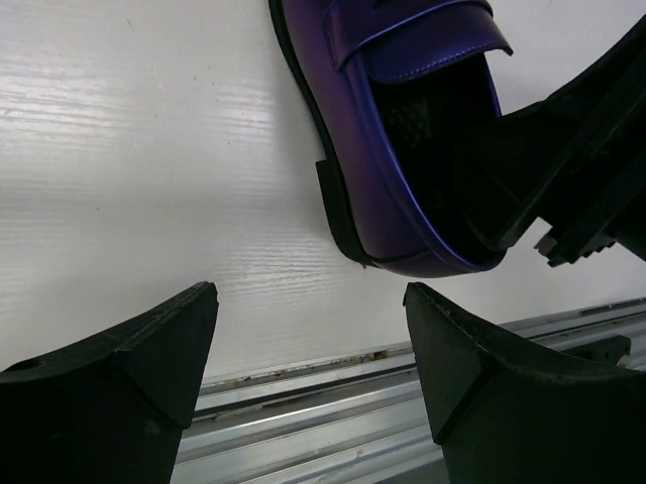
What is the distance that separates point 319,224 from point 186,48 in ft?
0.437

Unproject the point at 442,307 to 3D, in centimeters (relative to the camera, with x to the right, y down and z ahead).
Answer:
(3.3, 1.7, 11.3)

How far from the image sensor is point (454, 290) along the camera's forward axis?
0.344m

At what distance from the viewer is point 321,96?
223mm

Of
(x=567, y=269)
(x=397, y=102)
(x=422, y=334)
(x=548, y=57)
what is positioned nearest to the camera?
(x=422, y=334)

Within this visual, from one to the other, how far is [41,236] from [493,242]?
0.227 meters

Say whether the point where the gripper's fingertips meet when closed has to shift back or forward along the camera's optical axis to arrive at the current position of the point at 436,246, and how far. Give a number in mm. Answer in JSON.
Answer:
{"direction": "forward", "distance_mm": 51}

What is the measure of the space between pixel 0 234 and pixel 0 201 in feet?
0.055

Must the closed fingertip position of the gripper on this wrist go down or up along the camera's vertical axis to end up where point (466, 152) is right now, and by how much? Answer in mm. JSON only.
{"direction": "up", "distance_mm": 64}

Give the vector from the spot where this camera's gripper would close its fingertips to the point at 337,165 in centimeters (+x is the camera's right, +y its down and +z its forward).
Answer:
(1.3, -6.6, 9.1)

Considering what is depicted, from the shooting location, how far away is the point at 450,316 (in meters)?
0.105

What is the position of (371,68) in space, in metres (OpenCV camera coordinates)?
(0.023, -0.090, 0.198)

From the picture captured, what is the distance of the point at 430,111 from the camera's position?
0.841ft

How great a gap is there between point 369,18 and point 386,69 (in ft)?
0.086

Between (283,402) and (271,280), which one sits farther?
(283,402)

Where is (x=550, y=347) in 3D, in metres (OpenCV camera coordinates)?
(0.236, 0.105, 0.411)

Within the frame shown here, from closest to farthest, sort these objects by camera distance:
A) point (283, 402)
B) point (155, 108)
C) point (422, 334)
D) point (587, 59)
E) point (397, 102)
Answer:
point (422, 334), point (155, 108), point (397, 102), point (283, 402), point (587, 59)

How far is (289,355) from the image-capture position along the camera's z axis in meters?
0.284

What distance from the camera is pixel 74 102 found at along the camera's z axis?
0.202 metres

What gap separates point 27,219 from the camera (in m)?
0.202

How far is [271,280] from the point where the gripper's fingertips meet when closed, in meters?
0.122

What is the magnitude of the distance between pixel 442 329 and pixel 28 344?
22.2 centimetres

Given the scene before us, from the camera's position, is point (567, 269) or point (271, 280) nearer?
point (271, 280)

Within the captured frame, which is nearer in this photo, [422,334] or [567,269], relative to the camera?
[422,334]

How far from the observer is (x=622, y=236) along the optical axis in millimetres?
166

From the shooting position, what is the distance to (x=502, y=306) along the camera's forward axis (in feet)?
1.231

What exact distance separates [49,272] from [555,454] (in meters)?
0.238
